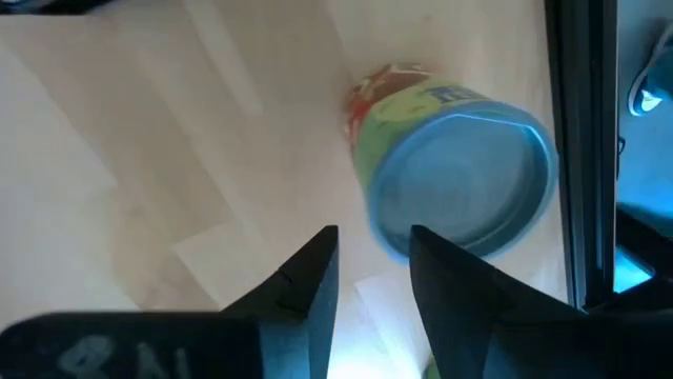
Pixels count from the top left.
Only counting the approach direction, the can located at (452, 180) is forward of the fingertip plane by 23mm.
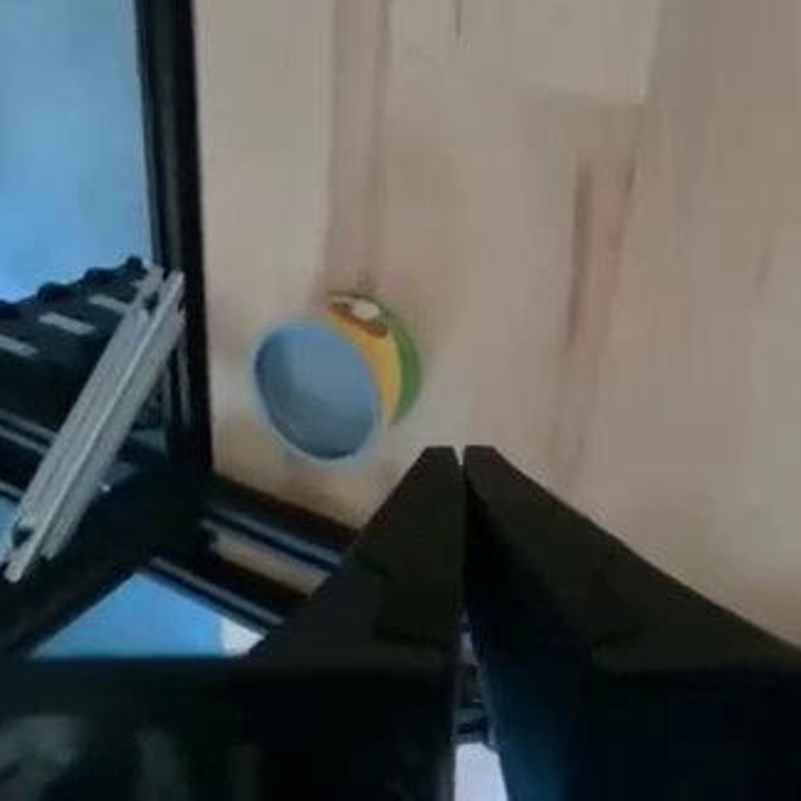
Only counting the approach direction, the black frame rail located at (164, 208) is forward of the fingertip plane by 281mm.
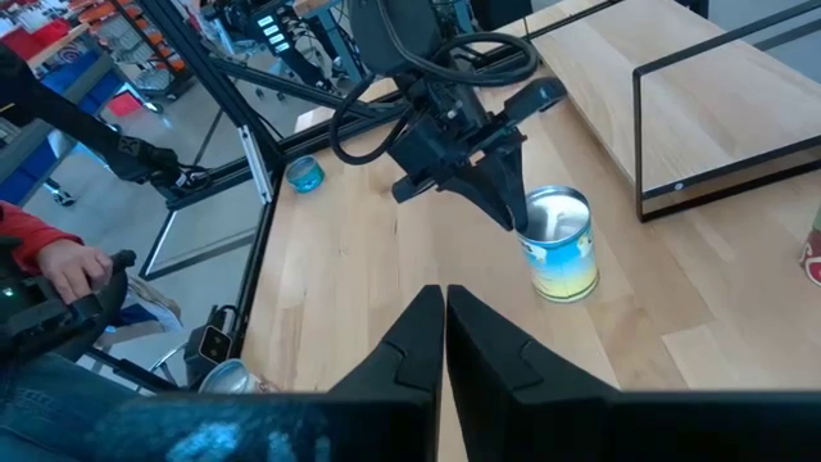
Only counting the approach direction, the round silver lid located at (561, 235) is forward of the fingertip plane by 237mm.
